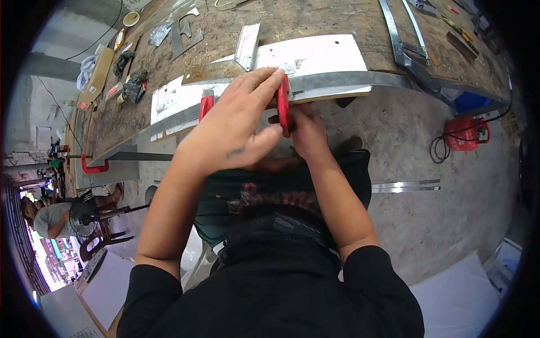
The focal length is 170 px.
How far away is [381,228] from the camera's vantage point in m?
0.937

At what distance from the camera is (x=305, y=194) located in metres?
0.443

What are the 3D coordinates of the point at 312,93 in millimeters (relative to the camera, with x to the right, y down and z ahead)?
(65, -115, 235)

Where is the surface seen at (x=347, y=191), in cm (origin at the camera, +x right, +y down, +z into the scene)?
(15.3, 3.8, 30.7)

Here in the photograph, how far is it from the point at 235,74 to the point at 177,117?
132mm

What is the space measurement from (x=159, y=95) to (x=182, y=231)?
29.3 cm

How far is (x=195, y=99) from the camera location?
0.280 meters

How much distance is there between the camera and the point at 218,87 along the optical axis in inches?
10.64

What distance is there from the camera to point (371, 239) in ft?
0.932

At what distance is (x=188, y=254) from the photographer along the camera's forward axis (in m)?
0.794

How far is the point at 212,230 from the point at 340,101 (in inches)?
39.09

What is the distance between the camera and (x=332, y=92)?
227 millimetres

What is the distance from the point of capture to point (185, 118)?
11.00 inches

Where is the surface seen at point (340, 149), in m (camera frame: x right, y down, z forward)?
(0.423, -0.130, 0.950)

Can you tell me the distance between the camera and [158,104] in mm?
303
